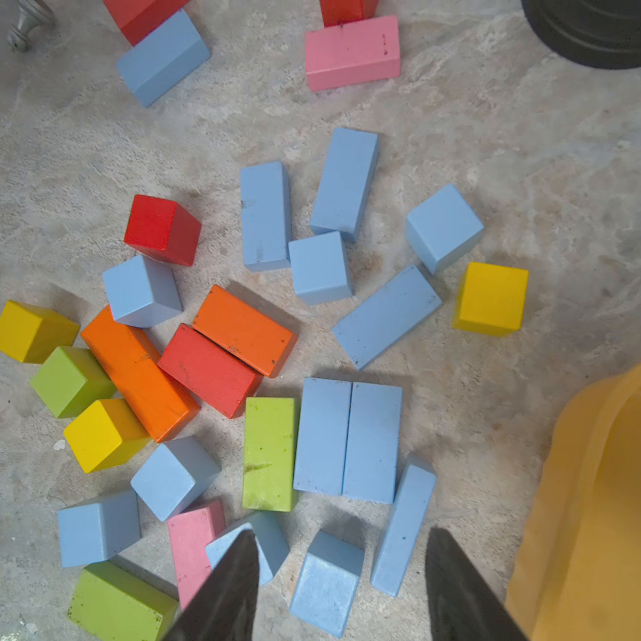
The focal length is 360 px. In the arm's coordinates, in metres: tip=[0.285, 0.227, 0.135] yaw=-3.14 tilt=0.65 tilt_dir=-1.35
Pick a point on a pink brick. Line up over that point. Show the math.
Pink brick: at (352, 54)
Where the gripper would land: (375, 469)
Offset right in the picture: about -0.014 m
Offset up in the picture: about 0.242 m
Picture right, in the arm's axes = (cos(yaw), sin(yaw)) = (cos(-3.14), sin(-3.14)) = (-1.000, -0.002)
Picture up, in the arm's axes = (-sin(yaw), cos(yaw)) = (0.002, -1.000)
Move = offset right * picture right + offset up * picture up = -0.014 * (-1.000, -0.002) + 0.242 * (0.002, -1.000) = (0.014, -0.242) m
New position = tip + move = (0.285, 0.227) + (0.014, -0.242) = (0.299, -0.015) m
Length of the move = sqrt(0.014^2 + (-0.242)^2) = 0.242 m
Lined up before the move (within 0.02 m)? 0.242 >= 0.02, so no
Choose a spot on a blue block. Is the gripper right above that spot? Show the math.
Blue block: at (163, 59)
Where the gripper would land: (375, 469)
Offset right in the picture: about -0.152 m
Offset up in the picture: about 0.260 m
Picture right, in the arm's axes = (cos(yaw), sin(yaw)) = (cos(-3.14), sin(-3.14)) = (-1.000, -0.002)
Picture up, in the arm's axes = (-sin(yaw), cos(yaw)) = (0.002, -1.000)
Move = offset right * picture right + offset up * picture up = -0.152 * (-1.000, -0.002) + 0.260 * (0.002, -1.000) = (0.153, -0.260) m
New position = tip + move = (0.285, 0.227) + (0.153, -0.260) = (0.438, -0.033) m
Length of the move = sqrt(0.153^2 + (-0.260)^2) = 0.302 m
Lined up (within 0.02 m)? 0.302 >= 0.02, so no
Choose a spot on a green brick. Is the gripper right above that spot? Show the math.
Green brick: at (270, 430)
Where the gripper would land: (375, 469)
Offset right in the picture: about -0.063 m
Offset up in the picture: about 0.019 m
Picture right, in the arm's axes = (cos(yaw), sin(yaw)) = (cos(-3.14), sin(-3.14)) = (-1.000, -0.002)
Picture up, in the arm's axes = (-sin(yaw), cos(yaw)) = (0.002, -1.000)
Move = offset right * picture right + offset up * picture up = -0.063 * (-1.000, -0.002) + 0.019 * (0.002, -1.000) = (0.063, -0.019) m
New position = tip + move = (0.285, 0.227) + (0.063, -0.019) = (0.348, 0.208) m
Length of the move = sqrt(0.063^2 + (-0.019)^2) = 0.066 m
Lined up (within 0.02 m)? 0.066 >= 0.02, so no
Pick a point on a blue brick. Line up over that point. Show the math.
Blue brick: at (341, 198)
Where the gripper would land: (375, 469)
Offset right in the picture: about -0.021 m
Offset up in the picture: about 0.151 m
Picture right, in the arm's axes = (cos(yaw), sin(yaw)) = (cos(-3.14), sin(-3.14)) = (-1.000, -0.002)
Picture up, in the arm's axes = (-sin(yaw), cos(yaw)) = (0.002, -1.000)
Move = offset right * picture right + offset up * picture up = -0.021 * (-1.000, -0.002) + 0.151 * (0.002, -1.000) = (0.021, -0.151) m
New position = tip + move = (0.285, 0.227) + (0.021, -0.151) = (0.306, 0.076) m
Length of the move = sqrt(0.021^2 + (-0.151)^2) = 0.152 m
Lined up before the move (within 0.02 m)? 0.152 >= 0.02, so no
